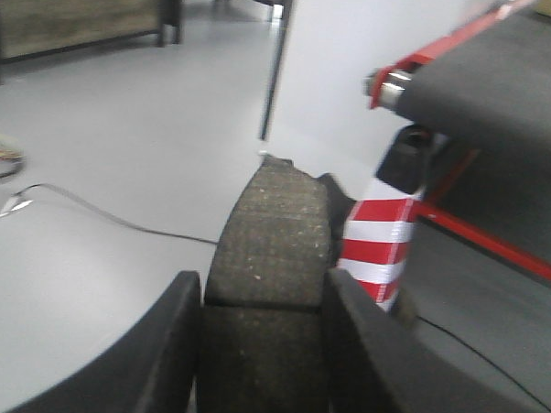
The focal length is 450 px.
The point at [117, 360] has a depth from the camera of 8 cm.
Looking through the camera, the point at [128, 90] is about 239 cm away.
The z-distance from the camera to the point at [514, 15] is 149 cm.
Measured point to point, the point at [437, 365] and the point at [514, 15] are 173 cm apart.
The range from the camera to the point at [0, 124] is 194 cm.
